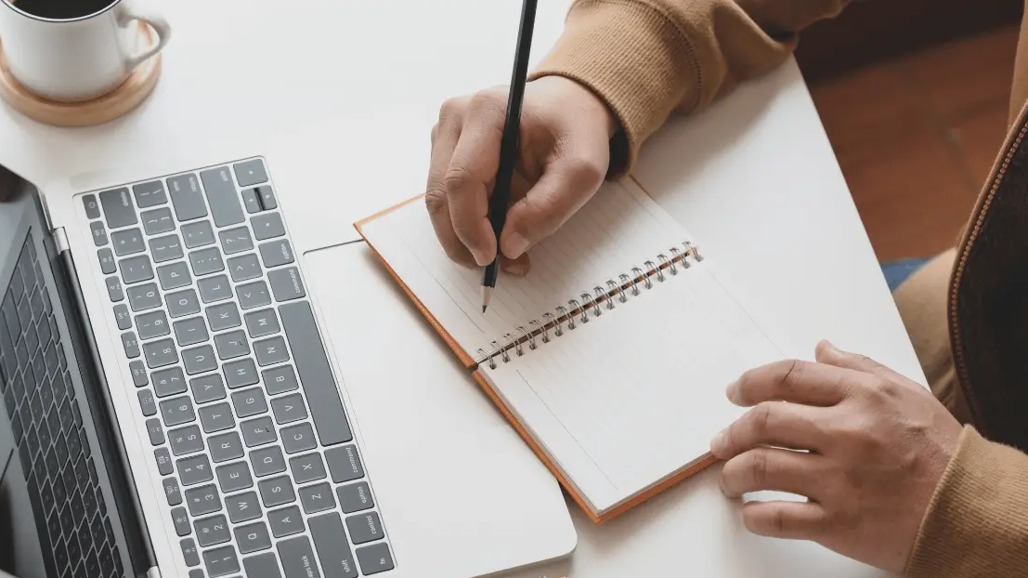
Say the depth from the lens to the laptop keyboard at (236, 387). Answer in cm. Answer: Around 106.8 centimeters.
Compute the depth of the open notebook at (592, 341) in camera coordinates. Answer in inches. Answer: The open notebook at (592, 341) sits about 43.1 inches away.
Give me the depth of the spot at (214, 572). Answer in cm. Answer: It's about 101.2 centimeters away.
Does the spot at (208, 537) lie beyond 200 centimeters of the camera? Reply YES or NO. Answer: NO
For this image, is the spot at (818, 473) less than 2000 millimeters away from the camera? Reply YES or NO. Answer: YES
